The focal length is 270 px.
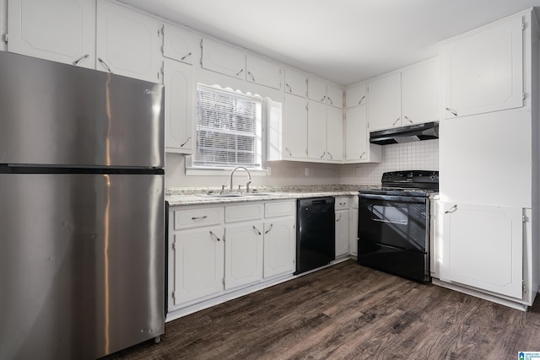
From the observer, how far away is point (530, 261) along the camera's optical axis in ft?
7.29

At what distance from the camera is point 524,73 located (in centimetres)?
223

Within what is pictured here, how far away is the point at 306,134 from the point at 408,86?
1.34 metres

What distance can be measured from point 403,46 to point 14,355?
3.79 metres

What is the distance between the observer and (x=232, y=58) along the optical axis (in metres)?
2.79

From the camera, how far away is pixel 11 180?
4.33ft

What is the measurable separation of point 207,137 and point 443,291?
9.29 feet

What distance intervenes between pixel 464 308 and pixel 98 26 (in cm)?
365

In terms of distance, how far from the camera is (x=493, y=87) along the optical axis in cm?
238

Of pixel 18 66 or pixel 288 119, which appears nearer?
pixel 18 66

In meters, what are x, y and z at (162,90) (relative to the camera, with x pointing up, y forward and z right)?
(0.58, 1.78, -0.70)

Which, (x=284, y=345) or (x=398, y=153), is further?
(x=398, y=153)

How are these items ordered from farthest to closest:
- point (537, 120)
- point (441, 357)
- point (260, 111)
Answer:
point (260, 111), point (537, 120), point (441, 357)

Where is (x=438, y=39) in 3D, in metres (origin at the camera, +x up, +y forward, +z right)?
(1.38, 2.68, 1.65)

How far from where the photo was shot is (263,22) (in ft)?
7.86

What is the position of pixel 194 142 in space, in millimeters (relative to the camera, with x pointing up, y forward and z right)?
(345, 2533, -702)

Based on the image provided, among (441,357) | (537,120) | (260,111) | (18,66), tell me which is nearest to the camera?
(18,66)

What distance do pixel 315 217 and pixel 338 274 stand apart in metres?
0.69

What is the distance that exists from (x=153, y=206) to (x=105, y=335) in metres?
0.77

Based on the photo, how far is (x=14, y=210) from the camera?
1.32 m

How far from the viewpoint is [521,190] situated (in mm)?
2227

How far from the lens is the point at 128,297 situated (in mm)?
1642

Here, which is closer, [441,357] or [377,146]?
[441,357]
